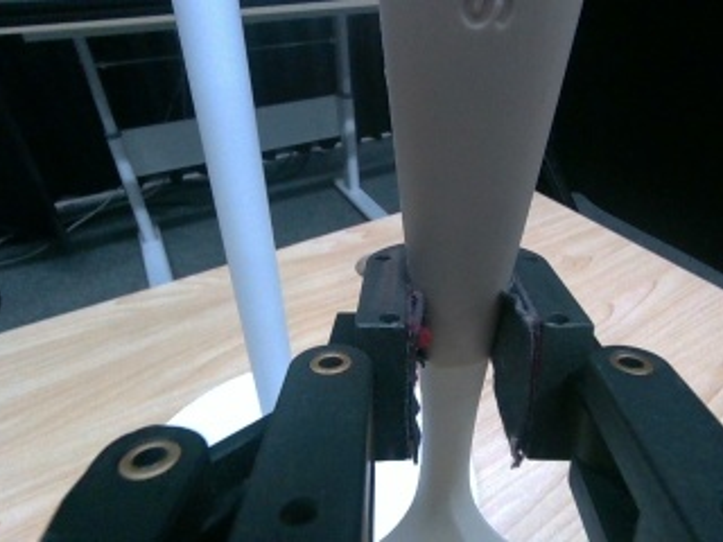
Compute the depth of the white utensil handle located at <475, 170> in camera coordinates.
67 millimeters
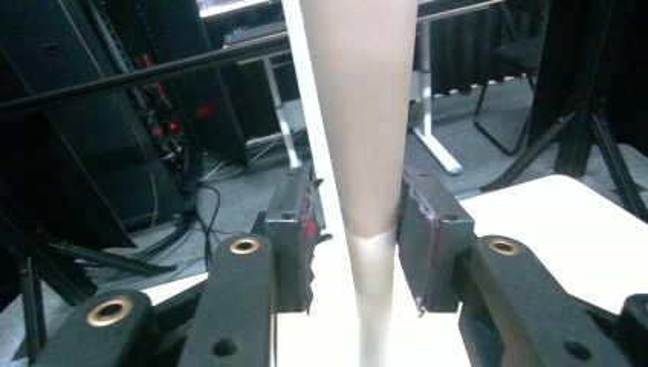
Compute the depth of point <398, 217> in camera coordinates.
97 millimeters
